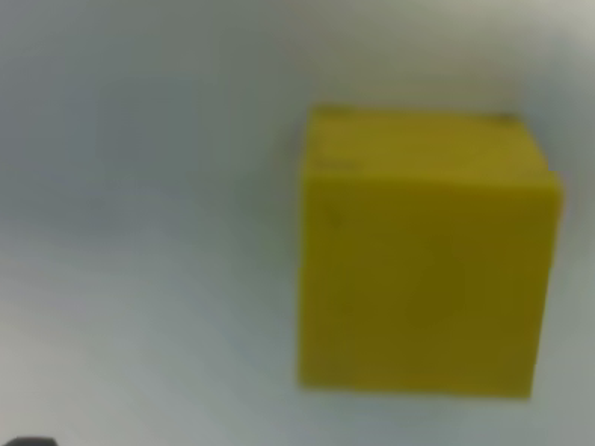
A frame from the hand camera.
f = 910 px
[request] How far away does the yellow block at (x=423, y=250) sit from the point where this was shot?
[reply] 13.5 centimetres
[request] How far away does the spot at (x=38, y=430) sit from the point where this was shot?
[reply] 20.1 centimetres
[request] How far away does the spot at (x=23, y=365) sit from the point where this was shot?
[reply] 19.3 centimetres
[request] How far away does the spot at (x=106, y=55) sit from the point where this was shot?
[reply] 16.1 centimetres
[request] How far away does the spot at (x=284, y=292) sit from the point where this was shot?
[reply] 18.0 centimetres
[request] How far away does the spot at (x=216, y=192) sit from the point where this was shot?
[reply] 17.2 centimetres
